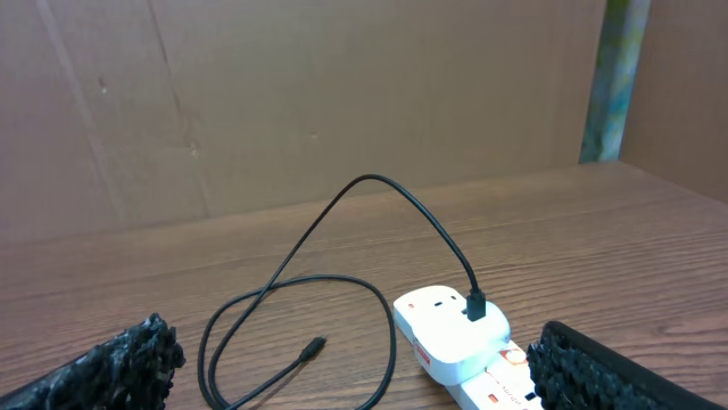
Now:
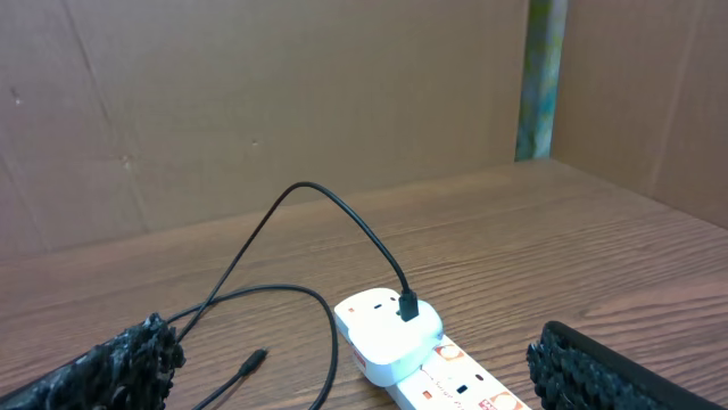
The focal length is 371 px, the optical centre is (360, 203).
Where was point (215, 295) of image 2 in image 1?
[275, 281]
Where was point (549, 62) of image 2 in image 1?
[626, 57]
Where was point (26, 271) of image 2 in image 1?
[105, 247]
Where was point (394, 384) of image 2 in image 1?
[457, 384]
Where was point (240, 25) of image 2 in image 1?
[306, 19]
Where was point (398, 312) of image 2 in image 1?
[465, 311]
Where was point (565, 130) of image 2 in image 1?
[639, 131]
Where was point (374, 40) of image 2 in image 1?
[438, 34]
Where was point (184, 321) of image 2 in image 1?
[246, 304]
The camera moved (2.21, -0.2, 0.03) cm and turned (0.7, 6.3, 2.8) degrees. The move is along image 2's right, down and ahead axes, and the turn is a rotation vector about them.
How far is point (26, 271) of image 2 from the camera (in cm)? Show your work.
In image 1: (105, 247)
Lens distortion: small
Without the rotation = (105, 247) rotated by (-0.7, -6.3, -2.8) degrees = (42, 270)
Disparity in x = 42 - 26 = 16 px
Pixels from centre = 42 - 360 = -318 px
Depth = (focal length * move right - pixels from centre * move ahead) / disparity = (371 * 2.21 - (-318) * 0.03) / 16 = (819.91 - (-9.54)) / 16 = 829.45 / 16 = 51.8 cm
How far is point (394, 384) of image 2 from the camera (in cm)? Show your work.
In image 1: (457, 384)
Lens distortion: small
Without the rotation = (457, 384) rotated by (-0.7, -6.3, -2.8) degrees = (424, 381)
Disparity in x = 424 - 394 = 30 px
Pixels from centre = 424 - 360 = 64 px
Depth = (focal length * move right - pixels from centre * move ahead) / disparity = (371 * 2.21 - 64 * 0.03) / 30 = (819.91 - 1.92) / 30 = 817.99 / 30 = 27.3 cm
